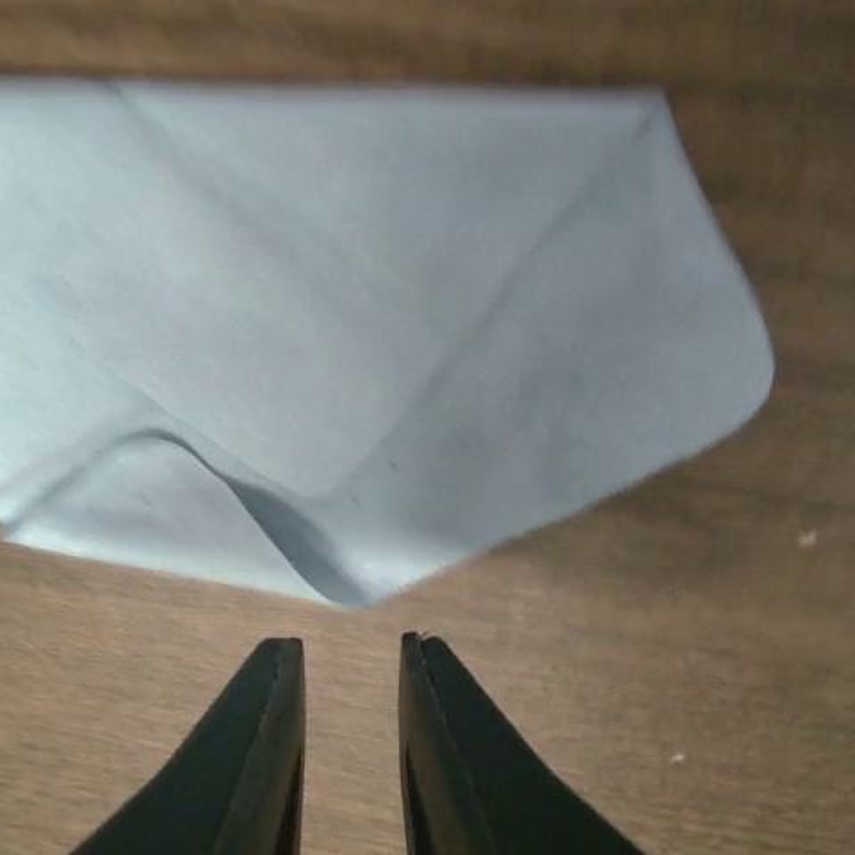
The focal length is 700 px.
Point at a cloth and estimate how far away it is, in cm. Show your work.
Position in the image: (303, 342)
Edge pixels: (264, 588), (275, 88)
Span in the image = √((275 − 264)² + (588 − 88)²) = 500 px
True span ≈ 8.7 cm
Distance = focal length × true span ÷ span in the image = 700 × 8.7 ÷ 500 = 12.2 cm
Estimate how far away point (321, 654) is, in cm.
13.4
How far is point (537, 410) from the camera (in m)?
0.117
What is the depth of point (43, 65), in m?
0.112
